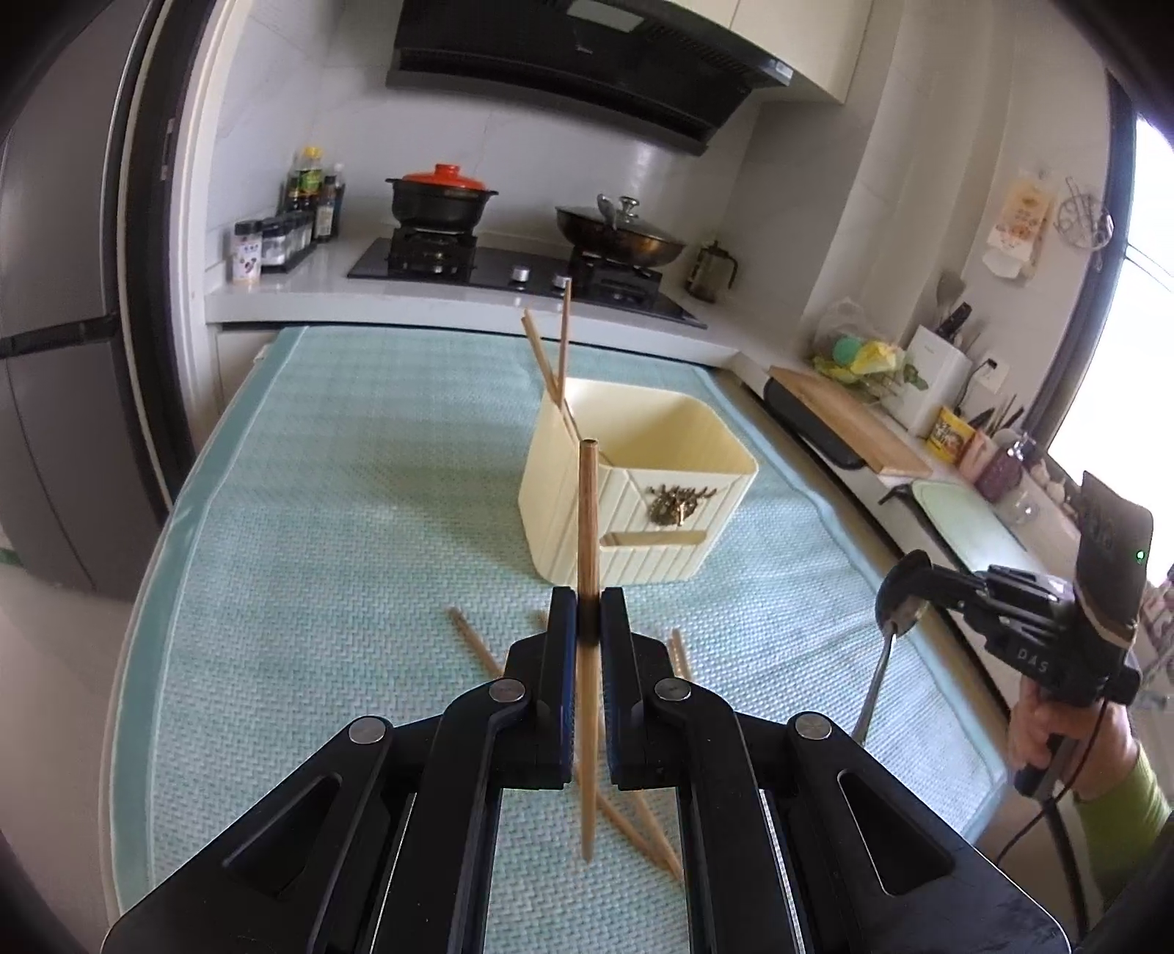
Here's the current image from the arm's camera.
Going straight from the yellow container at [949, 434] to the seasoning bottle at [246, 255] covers 59 in.
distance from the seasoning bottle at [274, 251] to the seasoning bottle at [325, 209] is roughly 13 in
